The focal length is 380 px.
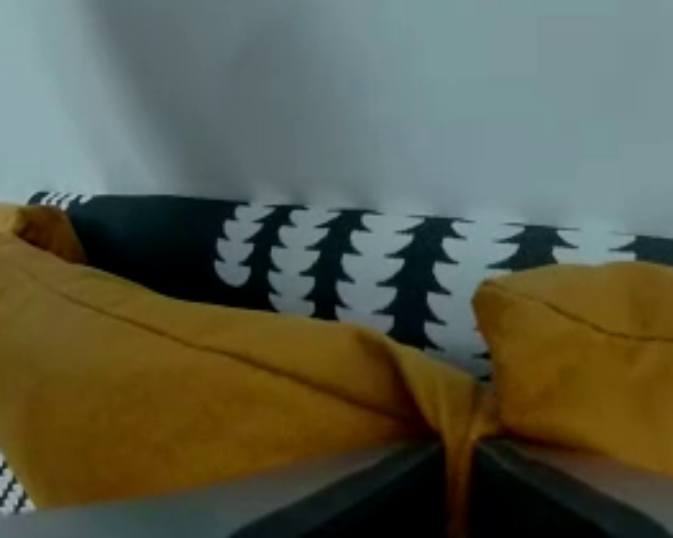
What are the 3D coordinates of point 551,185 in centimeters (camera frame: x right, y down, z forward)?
(11.4, -4.5, 18.2)

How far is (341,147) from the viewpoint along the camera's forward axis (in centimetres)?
24.9

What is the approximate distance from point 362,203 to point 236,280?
0.126 meters

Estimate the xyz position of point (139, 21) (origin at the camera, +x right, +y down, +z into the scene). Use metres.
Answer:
(-0.163, -0.183, 0.270)

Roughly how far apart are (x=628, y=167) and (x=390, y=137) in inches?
5.33

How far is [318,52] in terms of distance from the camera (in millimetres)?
206

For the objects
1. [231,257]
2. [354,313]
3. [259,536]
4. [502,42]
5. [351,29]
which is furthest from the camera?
[231,257]

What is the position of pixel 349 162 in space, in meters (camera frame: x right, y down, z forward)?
(0.007, -0.070, 0.254)

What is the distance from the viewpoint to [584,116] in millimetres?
146

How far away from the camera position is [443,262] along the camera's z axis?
22.1 cm

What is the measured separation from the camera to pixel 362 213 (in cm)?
27.1

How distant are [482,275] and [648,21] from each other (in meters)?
0.152

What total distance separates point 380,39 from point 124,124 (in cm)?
31.7

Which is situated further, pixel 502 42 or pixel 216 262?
pixel 216 262

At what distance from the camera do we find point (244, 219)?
0.332 meters

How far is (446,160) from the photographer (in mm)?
210

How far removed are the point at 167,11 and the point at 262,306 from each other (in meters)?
0.228

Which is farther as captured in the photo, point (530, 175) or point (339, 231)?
point (339, 231)

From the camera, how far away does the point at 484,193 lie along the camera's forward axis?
0.691ft

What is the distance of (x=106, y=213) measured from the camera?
500mm

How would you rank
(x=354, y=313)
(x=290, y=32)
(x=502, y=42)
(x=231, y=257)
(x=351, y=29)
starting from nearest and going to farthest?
(x=502, y=42) → (x=351, y=29) → (x=290, y=32) → (x=354, y=313) → (x=231, y=257)

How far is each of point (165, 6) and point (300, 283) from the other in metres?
0.220

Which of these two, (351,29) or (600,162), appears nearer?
(600,162)
